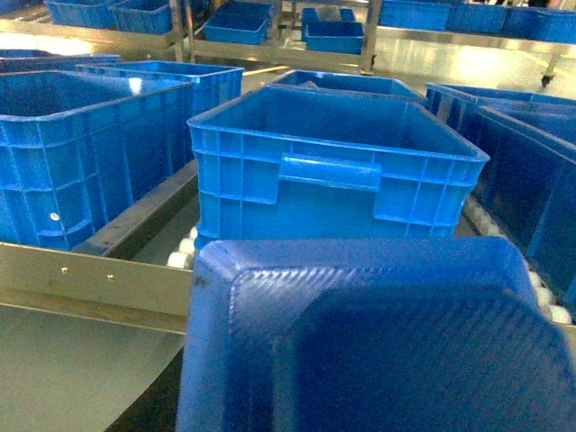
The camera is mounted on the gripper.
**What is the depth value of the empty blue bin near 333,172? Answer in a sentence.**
From where the picture was taken, the empty blue bin near 333,172 is about 37.1 cm away.

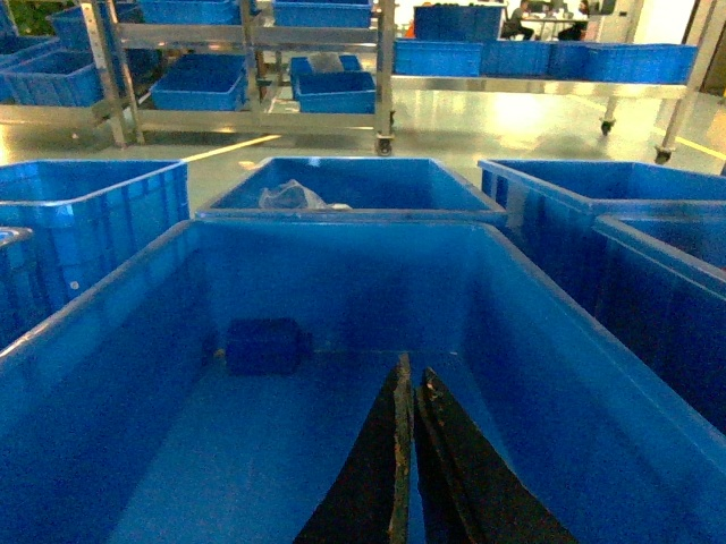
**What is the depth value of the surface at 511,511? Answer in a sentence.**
From where the picture was taken, the surface at 511,511 is about 6.2 cm away.

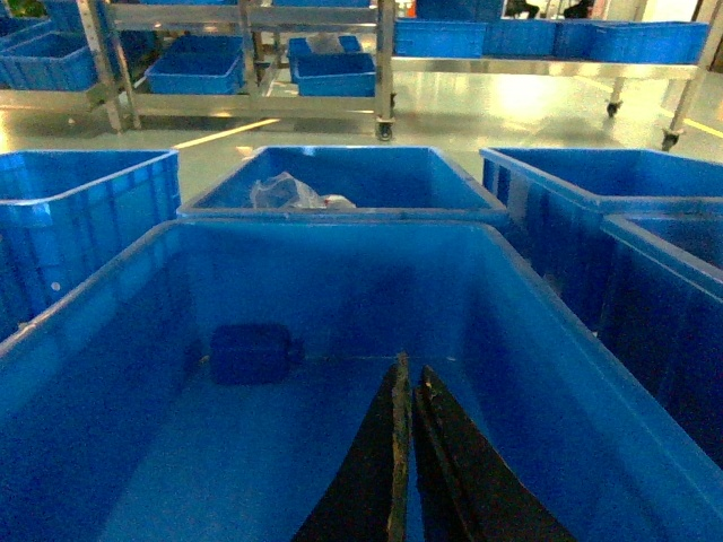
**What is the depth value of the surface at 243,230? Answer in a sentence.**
From where the picture was taken, the surface at 243,230 is about 44.6 cm away.

